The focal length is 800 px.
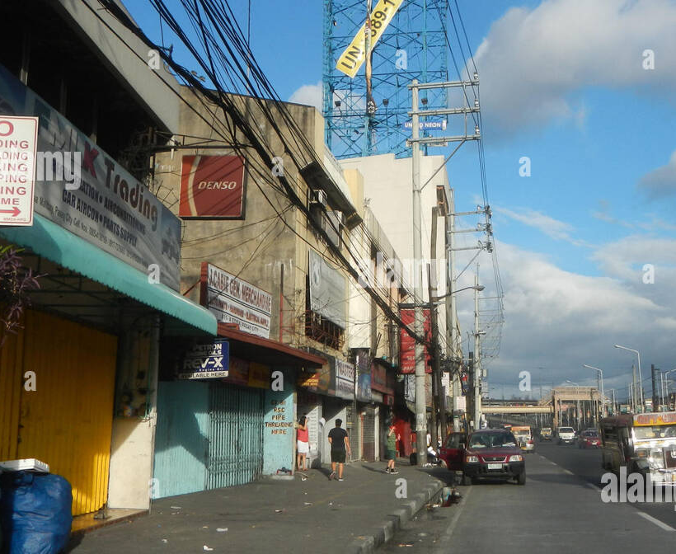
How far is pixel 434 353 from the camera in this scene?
109 ft

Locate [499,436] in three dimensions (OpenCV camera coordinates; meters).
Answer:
(5.09, 5.01, 24.57)

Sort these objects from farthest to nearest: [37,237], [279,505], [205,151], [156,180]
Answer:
[205,151] → [156,180] → [279,505] → [37,237]

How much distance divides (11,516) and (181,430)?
8.16 metres

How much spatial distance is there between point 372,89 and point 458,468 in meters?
26.1

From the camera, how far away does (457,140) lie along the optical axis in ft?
101

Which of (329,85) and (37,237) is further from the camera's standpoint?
(329,85)

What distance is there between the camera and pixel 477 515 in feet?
50.9

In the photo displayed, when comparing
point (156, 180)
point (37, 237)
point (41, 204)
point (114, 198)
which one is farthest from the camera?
point (156, 180)

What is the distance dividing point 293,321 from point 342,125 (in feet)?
91.9

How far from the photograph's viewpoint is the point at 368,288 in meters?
25.6

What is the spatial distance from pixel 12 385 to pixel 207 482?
338 inches

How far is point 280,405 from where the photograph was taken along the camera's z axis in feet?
75.3

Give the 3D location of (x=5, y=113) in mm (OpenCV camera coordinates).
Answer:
(-3621, -1781, 9149)

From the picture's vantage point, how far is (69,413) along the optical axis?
11.6 m

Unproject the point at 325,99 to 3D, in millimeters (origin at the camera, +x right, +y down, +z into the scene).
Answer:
(-711, -10652, 48697)

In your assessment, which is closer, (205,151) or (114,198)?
(114,198)

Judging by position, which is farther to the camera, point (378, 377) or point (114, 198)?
point (378, 377)

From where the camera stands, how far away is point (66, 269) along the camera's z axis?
26.3 ft

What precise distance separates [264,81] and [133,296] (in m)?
3.42

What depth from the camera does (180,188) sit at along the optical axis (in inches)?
876

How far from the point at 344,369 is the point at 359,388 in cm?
322

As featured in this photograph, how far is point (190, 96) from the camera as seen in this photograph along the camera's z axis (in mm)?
24214
